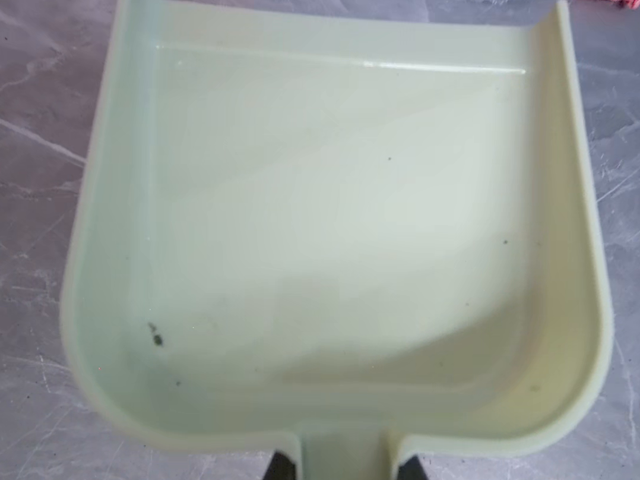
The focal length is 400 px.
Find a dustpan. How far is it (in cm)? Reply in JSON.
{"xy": [336, 286], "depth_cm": 11.5}
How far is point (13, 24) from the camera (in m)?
0.324
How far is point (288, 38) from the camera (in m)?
0.125
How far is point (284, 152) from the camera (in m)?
0.121
